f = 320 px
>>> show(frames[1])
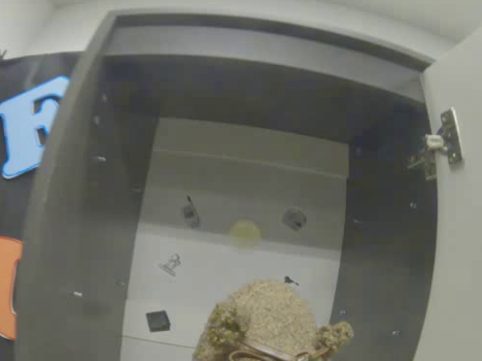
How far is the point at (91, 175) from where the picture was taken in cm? 30.5
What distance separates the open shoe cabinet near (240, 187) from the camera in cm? 53.6
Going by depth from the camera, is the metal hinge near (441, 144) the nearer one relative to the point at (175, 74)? yes
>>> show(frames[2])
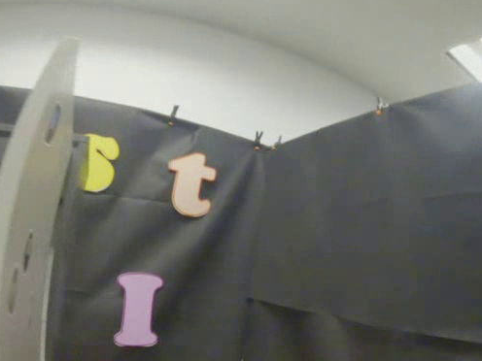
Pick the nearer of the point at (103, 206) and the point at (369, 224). point at (369, 224)
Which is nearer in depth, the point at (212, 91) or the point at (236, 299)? point at (236, 299)
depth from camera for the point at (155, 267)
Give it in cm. 107.6
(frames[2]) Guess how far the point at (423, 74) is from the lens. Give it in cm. 177.4
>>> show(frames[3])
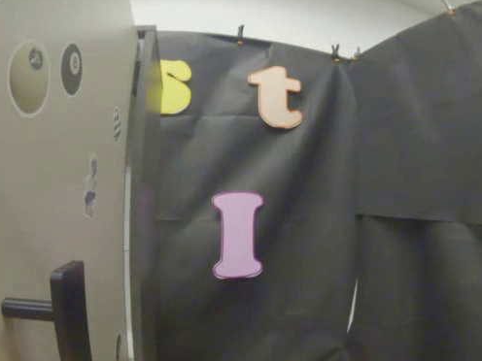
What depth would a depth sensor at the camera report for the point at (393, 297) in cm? 87.6
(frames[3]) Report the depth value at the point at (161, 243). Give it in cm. 97.6
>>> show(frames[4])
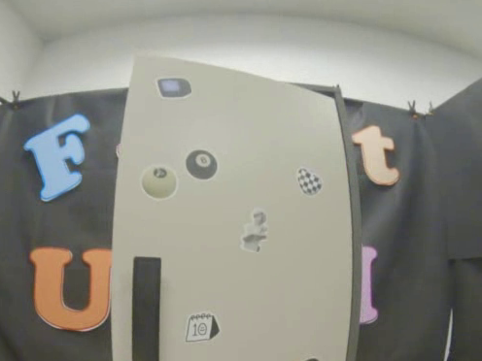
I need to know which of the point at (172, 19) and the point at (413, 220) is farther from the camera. point at (172, 19)
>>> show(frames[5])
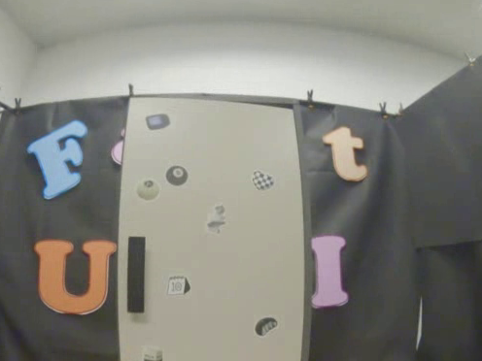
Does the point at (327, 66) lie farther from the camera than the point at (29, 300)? yes
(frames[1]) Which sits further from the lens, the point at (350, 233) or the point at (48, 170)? point at (350, 233)
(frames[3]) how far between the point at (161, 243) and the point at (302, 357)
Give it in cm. 73.2
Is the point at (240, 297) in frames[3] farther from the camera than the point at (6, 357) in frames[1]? yes
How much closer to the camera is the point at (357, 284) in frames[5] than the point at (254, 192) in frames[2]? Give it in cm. 21.1
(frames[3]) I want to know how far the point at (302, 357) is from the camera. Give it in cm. 101.8
